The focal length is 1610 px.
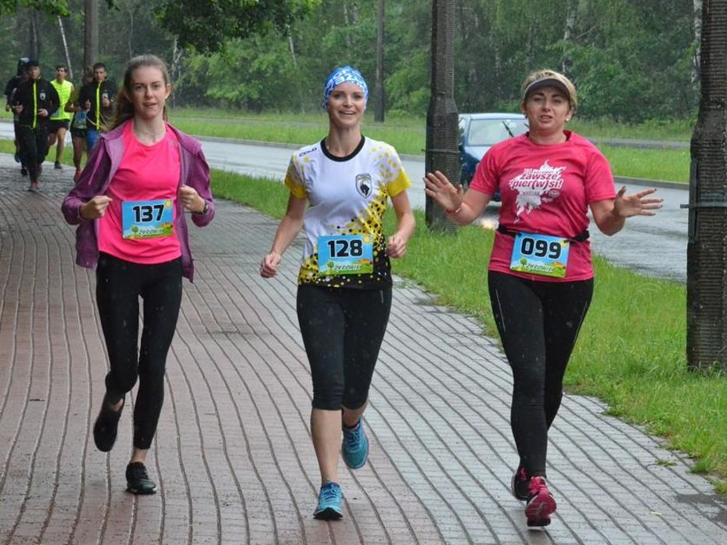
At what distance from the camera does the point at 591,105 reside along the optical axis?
65.8m

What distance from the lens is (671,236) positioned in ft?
69.9

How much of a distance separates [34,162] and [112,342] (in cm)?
1813

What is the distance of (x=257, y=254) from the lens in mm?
16904

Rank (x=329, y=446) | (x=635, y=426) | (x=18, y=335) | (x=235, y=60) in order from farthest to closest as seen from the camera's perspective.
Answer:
(x=235, y=60)
(x=18, y=335)
(x=635, y=426)
(x=329, y=446)

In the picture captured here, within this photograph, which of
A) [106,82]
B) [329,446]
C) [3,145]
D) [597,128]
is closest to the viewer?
[329,446]

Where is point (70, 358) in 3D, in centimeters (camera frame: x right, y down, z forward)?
(-184, 54, 1010)

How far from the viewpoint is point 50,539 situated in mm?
5784

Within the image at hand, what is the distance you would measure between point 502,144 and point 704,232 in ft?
10.3

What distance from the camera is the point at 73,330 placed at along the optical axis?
1131 cm

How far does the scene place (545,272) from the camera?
21.0 feet

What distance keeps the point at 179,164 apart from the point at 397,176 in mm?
938

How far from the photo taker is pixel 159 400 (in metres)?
6.77

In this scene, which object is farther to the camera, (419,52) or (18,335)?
(419,52)

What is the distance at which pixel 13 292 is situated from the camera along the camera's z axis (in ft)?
43.1

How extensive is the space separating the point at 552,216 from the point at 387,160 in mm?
691

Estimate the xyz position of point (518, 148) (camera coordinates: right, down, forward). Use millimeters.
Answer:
(629, -505, 6514)

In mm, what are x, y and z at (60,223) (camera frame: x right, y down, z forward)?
(-3671, -598, 19509)

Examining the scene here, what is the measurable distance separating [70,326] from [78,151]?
1521 centimetres

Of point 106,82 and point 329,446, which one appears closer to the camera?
point 329,446

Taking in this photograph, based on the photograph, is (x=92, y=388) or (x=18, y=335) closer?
(x=92, y=388)

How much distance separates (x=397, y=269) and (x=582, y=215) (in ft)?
31.4

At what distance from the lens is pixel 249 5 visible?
2488 cm
